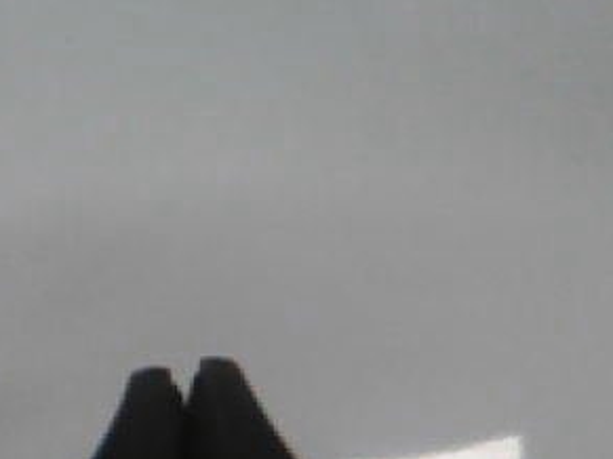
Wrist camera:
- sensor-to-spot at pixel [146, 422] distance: 9.8 centimetres.
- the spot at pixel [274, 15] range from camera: 19.8 centimetres.
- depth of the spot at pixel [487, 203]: 19.6 centimetres.
